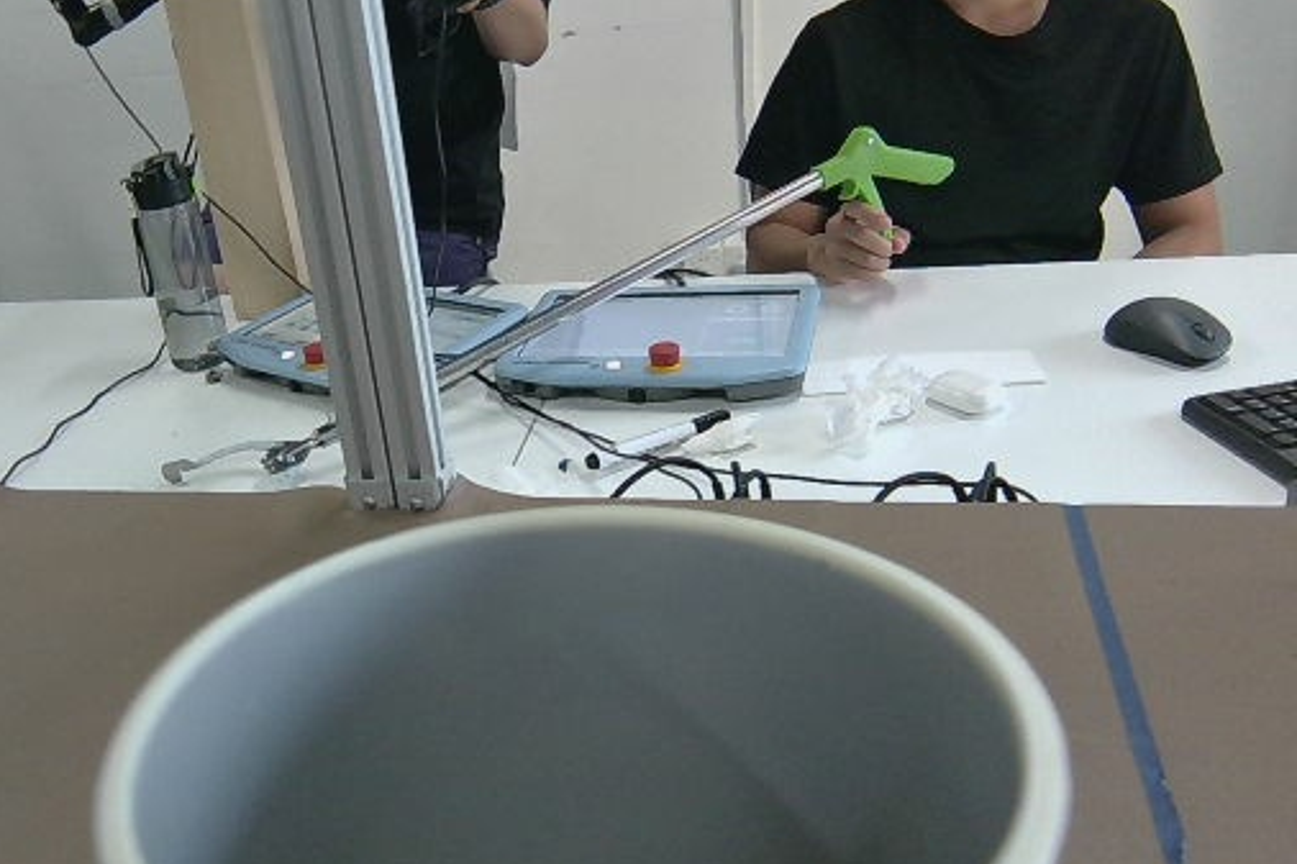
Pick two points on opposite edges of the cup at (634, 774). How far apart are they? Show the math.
Real size ≈ 9.2 cm
Edges: (103, 774), (1067, 774)
Apparent size = 1067 - 103 = 964 px
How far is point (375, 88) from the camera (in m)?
0.640
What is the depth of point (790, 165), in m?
1.494
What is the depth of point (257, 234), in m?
1.404
